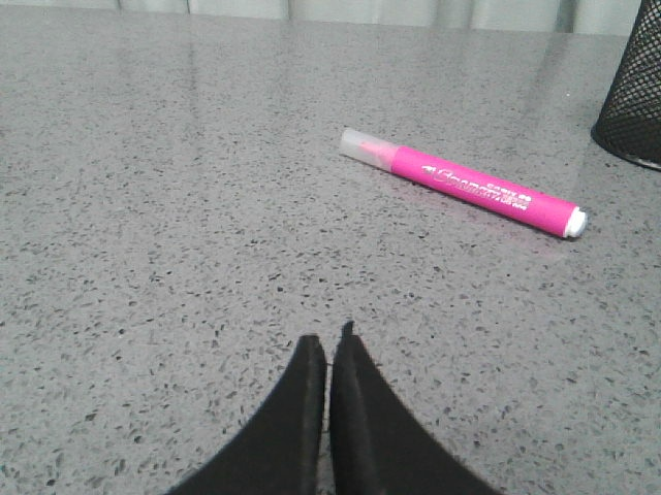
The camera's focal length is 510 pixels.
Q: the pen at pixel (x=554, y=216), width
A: 1.6 cm or so.
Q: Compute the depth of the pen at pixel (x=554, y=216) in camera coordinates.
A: Its depth is about 23.4 cm.
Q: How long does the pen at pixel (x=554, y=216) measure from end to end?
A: 13.4 cm, roughly.
